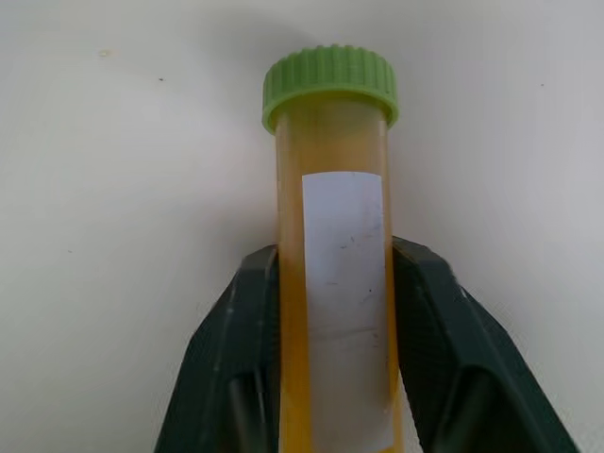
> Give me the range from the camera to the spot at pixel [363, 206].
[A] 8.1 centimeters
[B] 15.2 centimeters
A
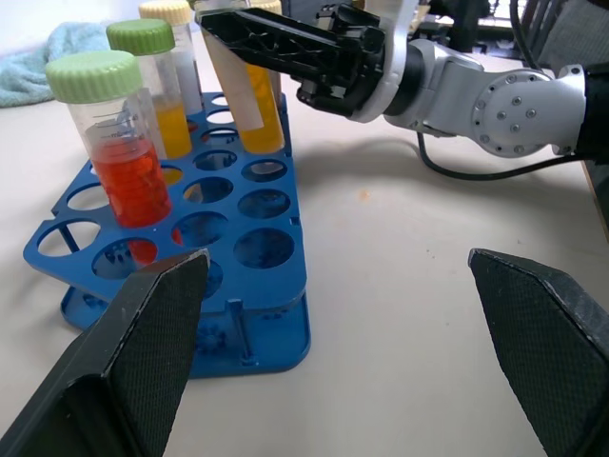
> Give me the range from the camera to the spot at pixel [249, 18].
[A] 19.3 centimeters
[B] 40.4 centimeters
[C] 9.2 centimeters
A
